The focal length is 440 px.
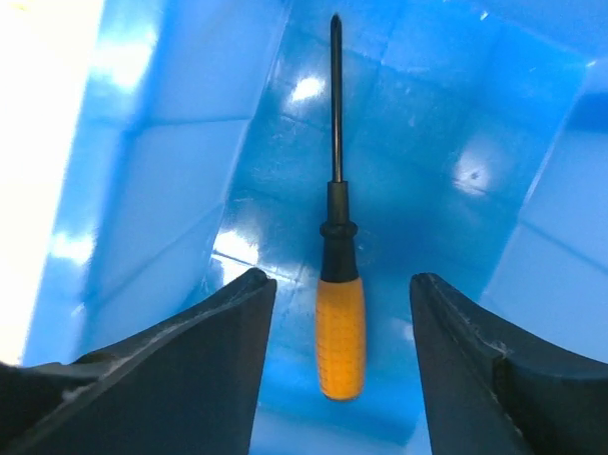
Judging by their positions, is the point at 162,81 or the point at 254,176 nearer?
the point at 162,81

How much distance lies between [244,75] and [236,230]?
69 mm

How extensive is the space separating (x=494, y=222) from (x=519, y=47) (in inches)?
2.96

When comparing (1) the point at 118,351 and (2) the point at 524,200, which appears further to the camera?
(2) the point at 524,200

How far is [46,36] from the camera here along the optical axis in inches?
6.90

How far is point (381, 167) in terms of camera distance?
186 millimetres

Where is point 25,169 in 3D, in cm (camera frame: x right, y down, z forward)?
(-11.2, -2.4, 18.9)

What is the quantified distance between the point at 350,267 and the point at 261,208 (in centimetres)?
4.5

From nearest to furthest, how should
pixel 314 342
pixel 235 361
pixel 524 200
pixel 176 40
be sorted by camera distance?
pixel 176 40
pixel 235 361
pixel 524 200
pixel 314 342

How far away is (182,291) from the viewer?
17.5 cm

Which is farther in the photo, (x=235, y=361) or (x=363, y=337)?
(x=363, y=337)

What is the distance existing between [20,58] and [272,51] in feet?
0.315

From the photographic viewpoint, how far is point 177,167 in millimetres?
118

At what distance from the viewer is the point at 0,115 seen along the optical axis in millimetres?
183

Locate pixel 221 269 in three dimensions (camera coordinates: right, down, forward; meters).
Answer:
(-0.035, 0.019, 0.198)

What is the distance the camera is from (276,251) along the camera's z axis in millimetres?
196

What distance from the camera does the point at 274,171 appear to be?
187 mm

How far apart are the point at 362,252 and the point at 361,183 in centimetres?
3.2

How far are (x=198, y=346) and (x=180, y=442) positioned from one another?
1.7 centimetres

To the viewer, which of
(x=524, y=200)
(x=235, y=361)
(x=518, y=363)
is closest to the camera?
(x=518, y=363)

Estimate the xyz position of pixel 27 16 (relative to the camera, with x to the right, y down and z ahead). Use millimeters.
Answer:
(-102, -79, 173)

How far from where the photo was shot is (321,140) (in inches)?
7.21

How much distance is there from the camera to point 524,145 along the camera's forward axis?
18.2 centimetres
